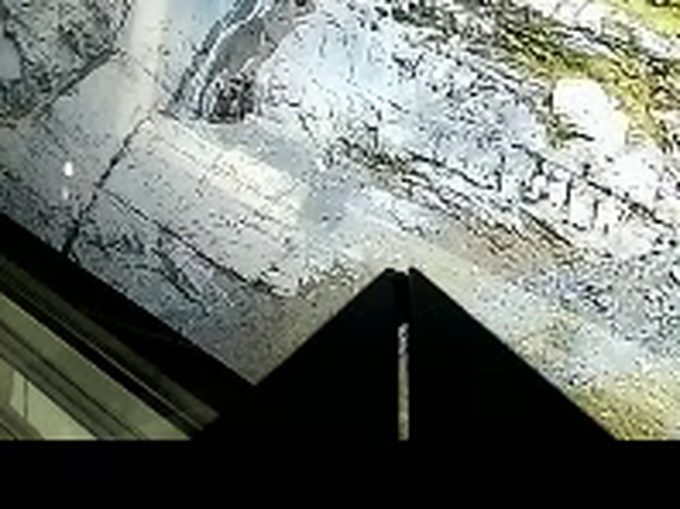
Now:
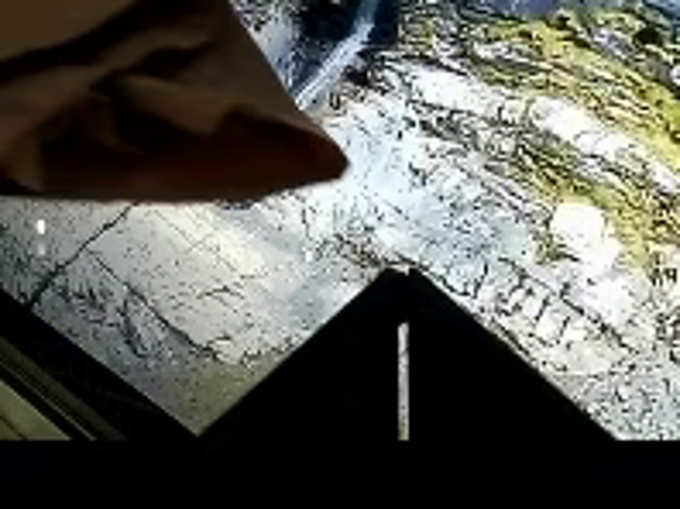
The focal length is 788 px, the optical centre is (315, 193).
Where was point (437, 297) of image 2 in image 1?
on the gripper
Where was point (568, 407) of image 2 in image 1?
on the gripper
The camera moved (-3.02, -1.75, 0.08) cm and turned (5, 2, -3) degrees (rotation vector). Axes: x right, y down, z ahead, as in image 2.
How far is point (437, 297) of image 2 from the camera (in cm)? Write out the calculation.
Match in image 1: it moves with the camera, so can't triangulate
Depth by eye ≈ 14.8 cm
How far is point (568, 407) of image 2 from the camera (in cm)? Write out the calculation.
Match in image 1: it moves with the camera, so can't triangulate
Depth by eye ≈ 10.4 cm
